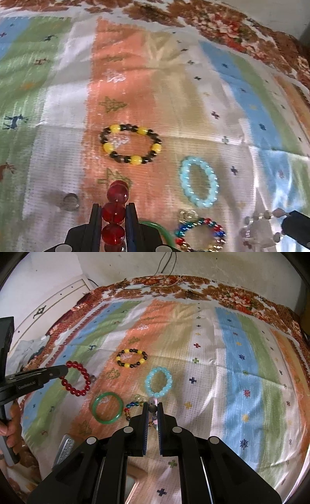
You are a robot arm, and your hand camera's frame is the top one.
How far does the camera sit from the spot at (236, 44)? Give it in cm. Return JSON. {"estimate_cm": 75.2}
What depth would a depth sensor at the camera report for the spot at (12, 65)? Give it in cm. Return JSON. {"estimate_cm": 32.0}
I want to know how far the spot at (197, 51) is from the camera. Give it in cm. Return JSON. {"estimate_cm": 56.7}
From the camera's point of view, is the spot at (111, 109) or the spot at (31, 134) farther away? Return JSON. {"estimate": "spot at (111, 109)"}
what's the real distance the spot at (236, 44) to the spot at (31, 134)
Give it in cm. Return JSON. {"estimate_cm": 78.2}
